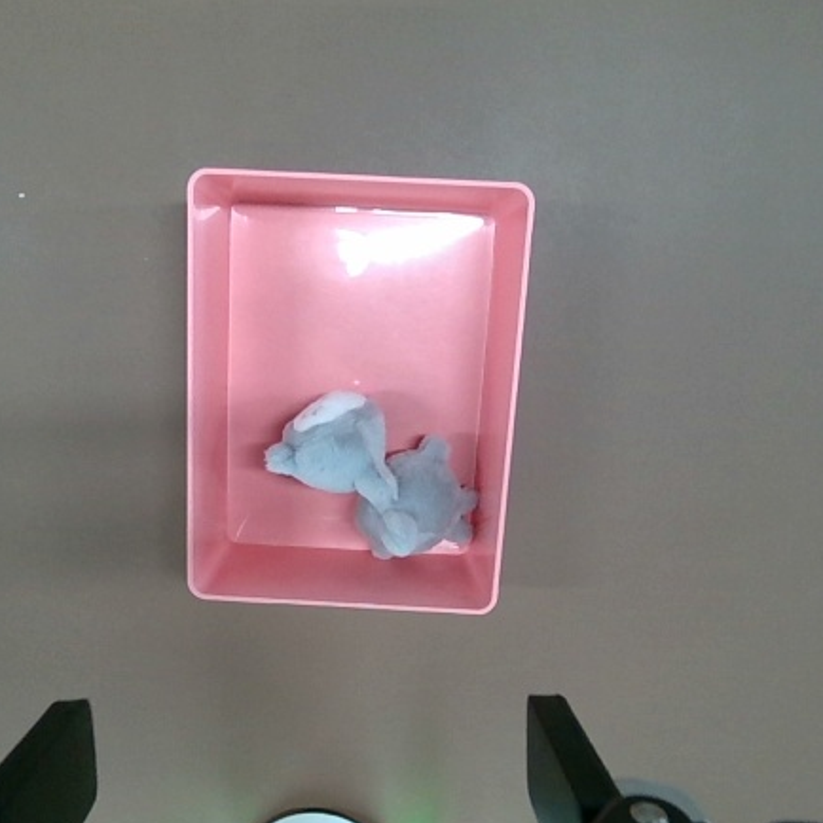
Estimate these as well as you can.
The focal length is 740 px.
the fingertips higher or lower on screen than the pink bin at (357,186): lower
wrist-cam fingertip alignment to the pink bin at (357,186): right by 13 millimeters / up by 201 millimeters
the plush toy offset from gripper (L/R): right by 28 millimeters
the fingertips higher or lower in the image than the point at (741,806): higher
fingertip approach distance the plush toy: 409 millimeters
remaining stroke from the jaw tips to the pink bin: 393 millimeters
